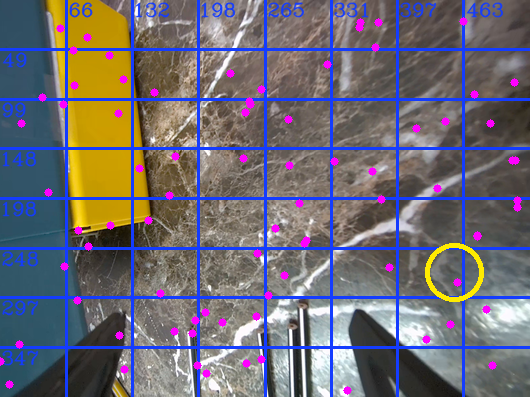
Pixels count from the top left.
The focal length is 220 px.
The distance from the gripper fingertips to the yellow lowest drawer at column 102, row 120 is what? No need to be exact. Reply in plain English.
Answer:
Right now, the yellow lowest drawer at column 102, row 120 is 20 centimeters from the gripper tips.
